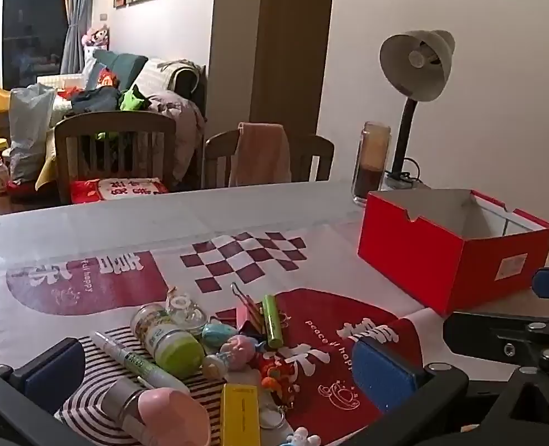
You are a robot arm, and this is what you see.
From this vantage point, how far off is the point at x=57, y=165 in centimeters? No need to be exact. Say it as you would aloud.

One hundred thirty centimetres.

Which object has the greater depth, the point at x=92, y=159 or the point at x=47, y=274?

The point at x=92, y=159.

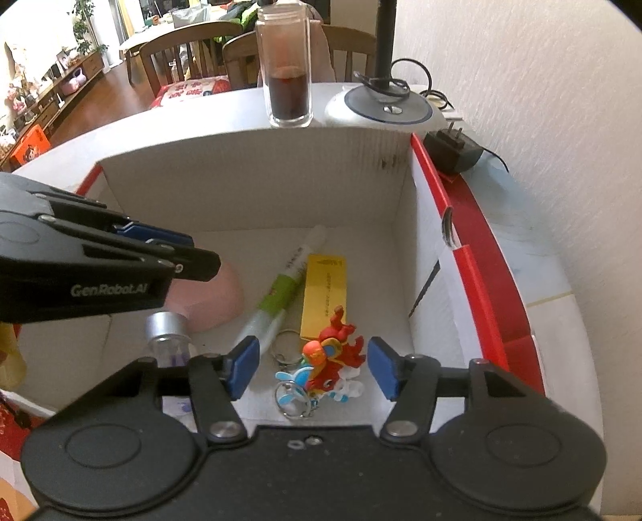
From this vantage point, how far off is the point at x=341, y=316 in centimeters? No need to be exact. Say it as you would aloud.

Eighteen centimetres.

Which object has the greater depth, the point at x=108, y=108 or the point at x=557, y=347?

The point at x=108, y=108.

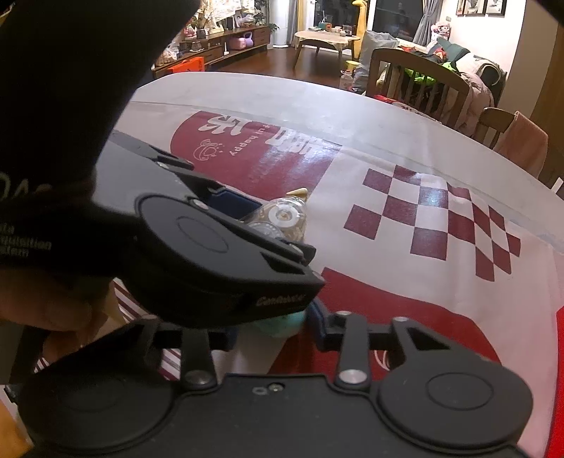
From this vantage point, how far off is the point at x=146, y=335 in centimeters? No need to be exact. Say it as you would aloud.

Seven centimetres.

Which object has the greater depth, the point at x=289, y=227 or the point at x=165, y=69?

The point at x=165, y=69.

